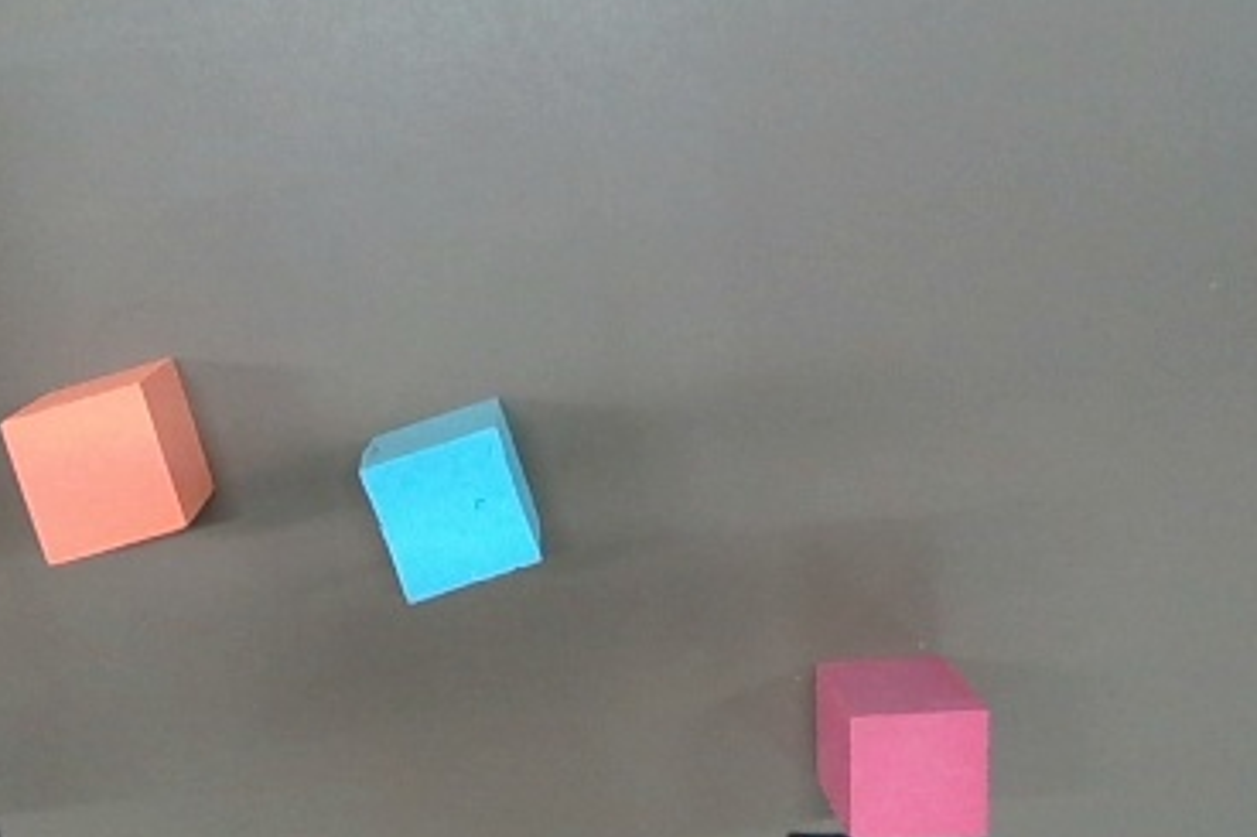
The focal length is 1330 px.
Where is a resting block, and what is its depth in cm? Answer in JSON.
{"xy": [445, 476], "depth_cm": 51.6}
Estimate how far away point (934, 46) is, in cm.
55.5
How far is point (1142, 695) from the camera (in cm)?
60.5
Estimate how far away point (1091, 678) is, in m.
0.603
